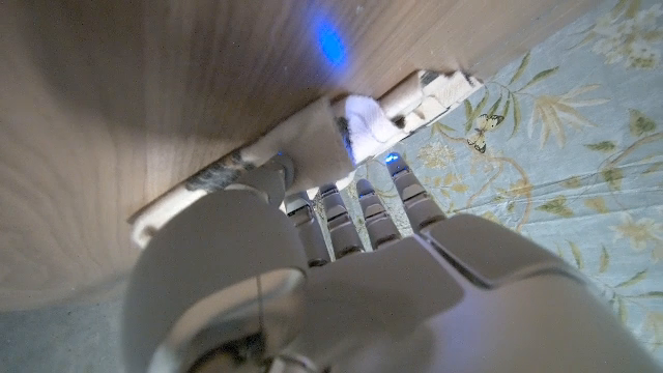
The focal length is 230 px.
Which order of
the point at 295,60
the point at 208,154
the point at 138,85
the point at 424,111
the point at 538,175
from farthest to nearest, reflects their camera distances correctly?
the point at 538,175 > the point at 424,111 > the point at 208,154 > the point at 295,60 > the point at 138,85

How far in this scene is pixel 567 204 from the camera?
475 mm

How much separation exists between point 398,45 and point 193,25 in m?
0.108

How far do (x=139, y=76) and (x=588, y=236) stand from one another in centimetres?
71.7

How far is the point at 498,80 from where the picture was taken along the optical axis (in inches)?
19.18

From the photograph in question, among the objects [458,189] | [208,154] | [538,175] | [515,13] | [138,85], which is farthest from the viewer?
[458,189]

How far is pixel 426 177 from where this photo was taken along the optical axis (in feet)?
2.168

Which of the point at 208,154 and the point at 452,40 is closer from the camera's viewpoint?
the point at 208,154

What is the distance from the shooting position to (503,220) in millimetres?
560

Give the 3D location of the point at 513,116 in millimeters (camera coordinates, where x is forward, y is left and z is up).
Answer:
(490, -397, 148)

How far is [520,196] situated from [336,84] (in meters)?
0.591

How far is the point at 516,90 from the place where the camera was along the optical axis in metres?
0.474

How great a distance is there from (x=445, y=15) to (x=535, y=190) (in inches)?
21.58

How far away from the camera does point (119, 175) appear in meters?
0.097

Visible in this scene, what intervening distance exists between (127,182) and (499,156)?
0.648 m

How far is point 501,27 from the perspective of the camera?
20.3 cm

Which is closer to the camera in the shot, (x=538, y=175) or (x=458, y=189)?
(x=538, y=175)

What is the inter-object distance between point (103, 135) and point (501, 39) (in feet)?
1.114

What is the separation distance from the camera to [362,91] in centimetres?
16.2

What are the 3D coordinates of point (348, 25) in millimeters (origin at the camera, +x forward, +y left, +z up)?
(88, -8, 58)

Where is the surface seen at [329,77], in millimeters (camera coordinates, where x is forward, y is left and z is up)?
(118, -2, 54)

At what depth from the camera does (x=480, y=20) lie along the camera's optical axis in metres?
0.159

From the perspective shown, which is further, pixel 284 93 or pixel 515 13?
pixel 515 13
